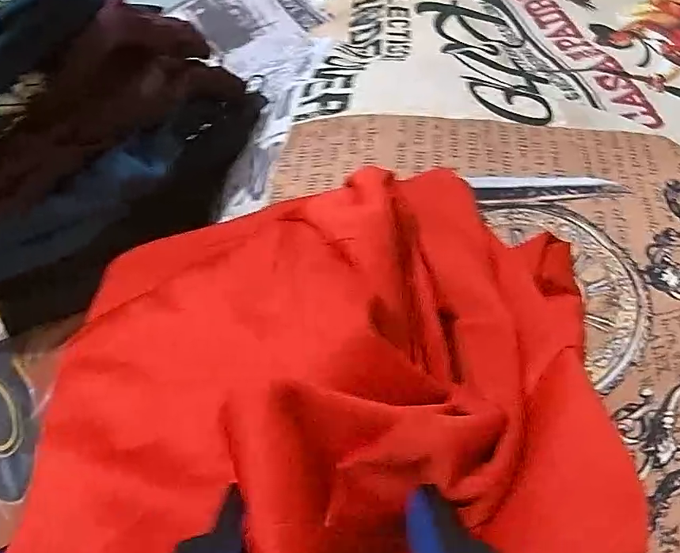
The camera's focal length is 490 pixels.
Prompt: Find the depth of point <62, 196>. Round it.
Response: 29 cm

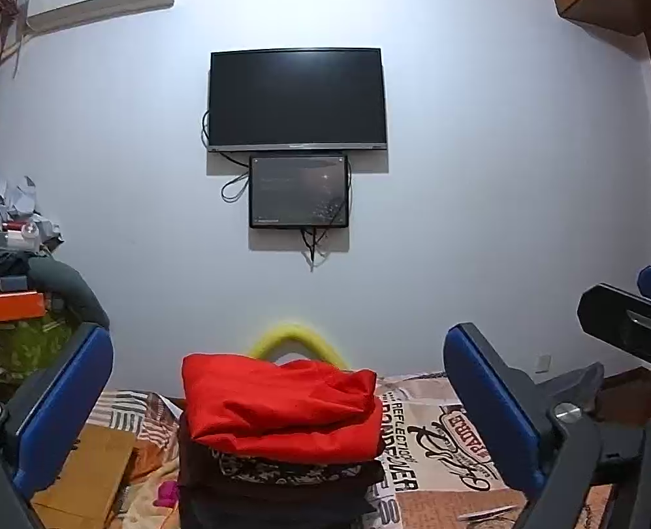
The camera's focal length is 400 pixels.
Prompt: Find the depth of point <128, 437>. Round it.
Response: 87 cm

